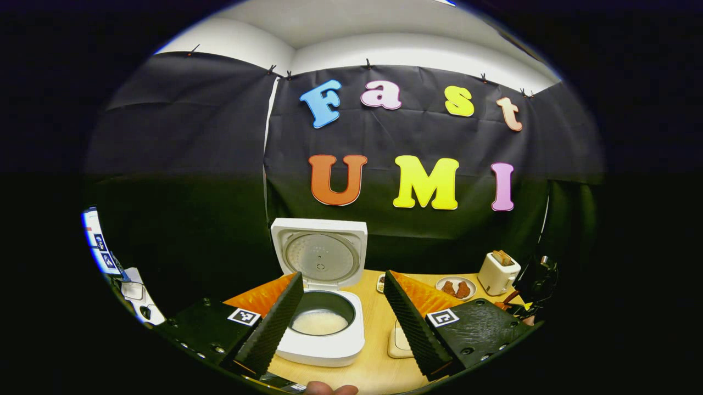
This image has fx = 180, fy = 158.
camera range to the spot at pixel [459, 188] ... 756 mm
the spot at pixel [274, 158] z-depth ... 910 mm
est. distance the spot at pixel [233, 113] to the spot at pixel [374, 180] ... 852 mm
